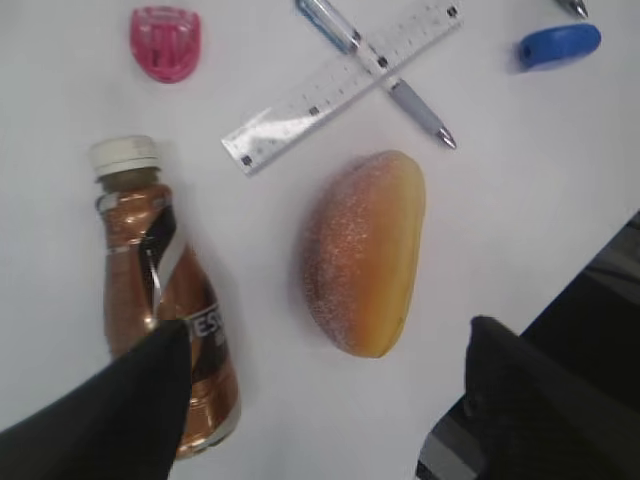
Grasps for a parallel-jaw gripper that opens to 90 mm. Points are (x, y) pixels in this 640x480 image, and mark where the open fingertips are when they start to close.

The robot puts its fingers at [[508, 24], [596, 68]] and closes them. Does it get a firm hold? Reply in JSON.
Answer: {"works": true}

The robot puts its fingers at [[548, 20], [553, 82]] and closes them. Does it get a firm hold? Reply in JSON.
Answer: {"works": true}

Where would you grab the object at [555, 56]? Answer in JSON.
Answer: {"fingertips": [[550, 16], [556, 85]]}

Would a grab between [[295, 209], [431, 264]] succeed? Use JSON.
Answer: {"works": true}

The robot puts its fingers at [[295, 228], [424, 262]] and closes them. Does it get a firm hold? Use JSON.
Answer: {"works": true}

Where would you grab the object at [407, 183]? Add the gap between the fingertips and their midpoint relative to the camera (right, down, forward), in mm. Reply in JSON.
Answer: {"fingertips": [[288, 235], [428, 259]], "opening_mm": 81, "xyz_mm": [22, 13, 275]}

